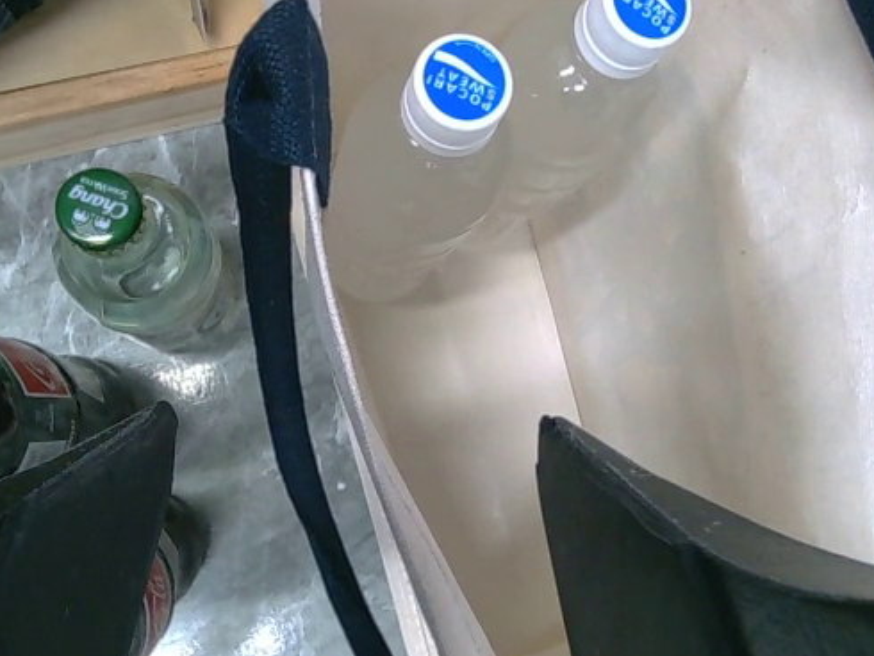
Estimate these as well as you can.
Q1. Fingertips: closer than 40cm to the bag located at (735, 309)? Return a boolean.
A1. True

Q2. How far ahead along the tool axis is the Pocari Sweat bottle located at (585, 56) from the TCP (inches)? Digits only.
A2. 5.5

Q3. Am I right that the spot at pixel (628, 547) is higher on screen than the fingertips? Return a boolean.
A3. False

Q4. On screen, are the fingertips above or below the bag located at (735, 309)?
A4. Below

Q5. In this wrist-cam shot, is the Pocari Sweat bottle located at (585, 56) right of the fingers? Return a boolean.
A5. True

